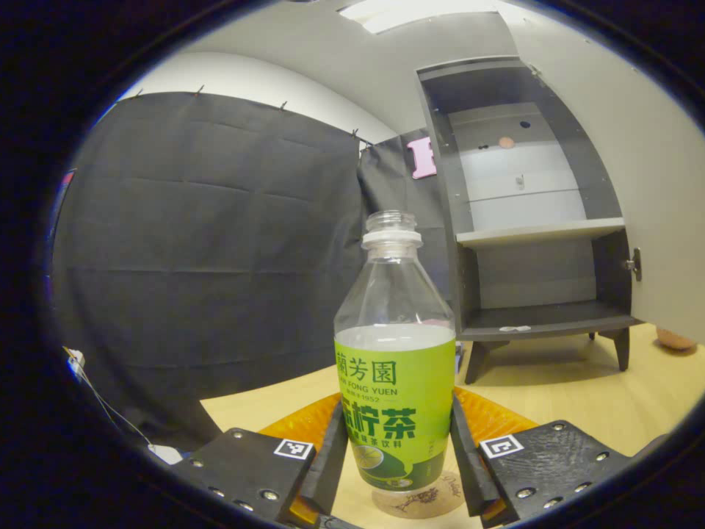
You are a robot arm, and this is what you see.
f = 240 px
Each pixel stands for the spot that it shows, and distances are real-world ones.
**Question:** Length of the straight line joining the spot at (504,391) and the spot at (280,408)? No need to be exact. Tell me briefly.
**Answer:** Approximately 18in.

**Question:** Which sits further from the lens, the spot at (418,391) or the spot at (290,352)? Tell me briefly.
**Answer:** The spot at (290,352), I'd say.

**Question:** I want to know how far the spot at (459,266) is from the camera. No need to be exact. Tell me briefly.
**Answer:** The spot at (459,266) sits about 17in away.

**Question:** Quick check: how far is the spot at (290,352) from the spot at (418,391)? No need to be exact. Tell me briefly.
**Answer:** roughly 38in

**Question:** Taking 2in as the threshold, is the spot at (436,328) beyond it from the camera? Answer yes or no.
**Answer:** Yes.

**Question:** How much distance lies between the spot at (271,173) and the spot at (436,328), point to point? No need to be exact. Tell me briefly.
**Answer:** I'd say 45in.

